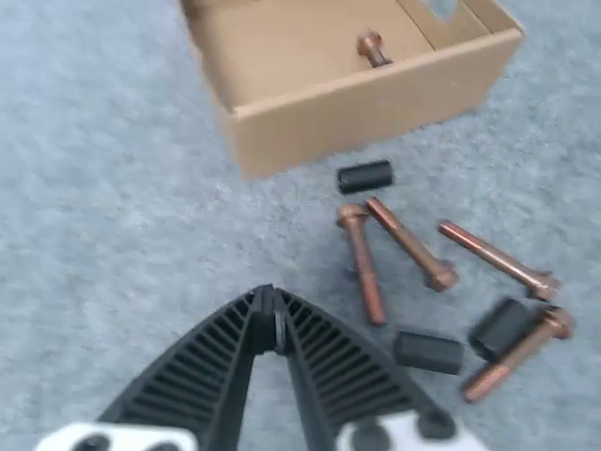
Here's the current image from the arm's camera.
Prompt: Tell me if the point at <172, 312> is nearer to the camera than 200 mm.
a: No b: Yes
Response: a

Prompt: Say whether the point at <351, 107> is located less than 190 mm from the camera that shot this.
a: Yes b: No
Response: b

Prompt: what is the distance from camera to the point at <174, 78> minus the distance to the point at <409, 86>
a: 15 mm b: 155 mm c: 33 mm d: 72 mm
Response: d

